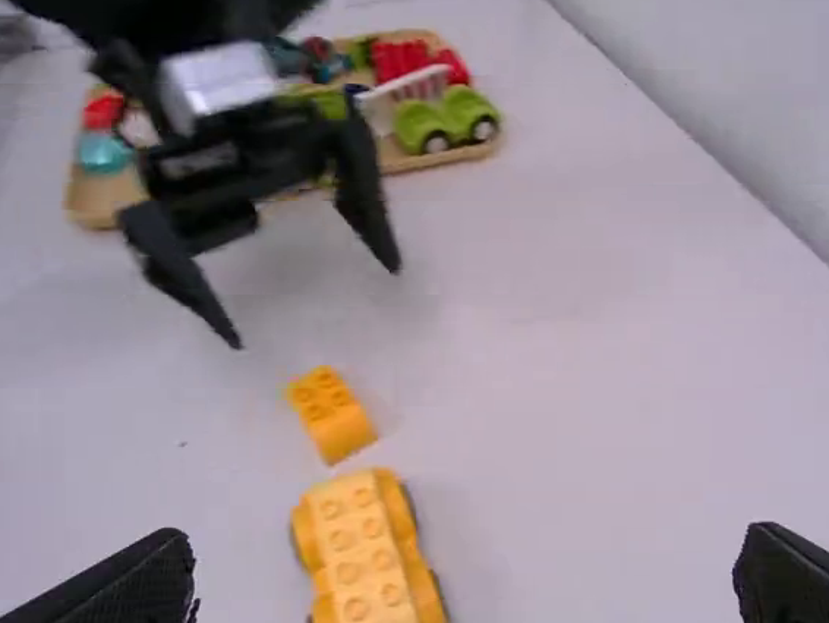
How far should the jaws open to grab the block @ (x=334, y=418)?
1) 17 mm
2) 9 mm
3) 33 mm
3) 33 mm
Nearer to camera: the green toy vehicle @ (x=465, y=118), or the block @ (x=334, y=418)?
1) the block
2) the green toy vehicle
1) the block
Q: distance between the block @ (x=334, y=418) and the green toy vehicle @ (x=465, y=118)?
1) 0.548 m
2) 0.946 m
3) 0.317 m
3) 0.317 m
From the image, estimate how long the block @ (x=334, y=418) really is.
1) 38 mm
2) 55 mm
2) 55 mm
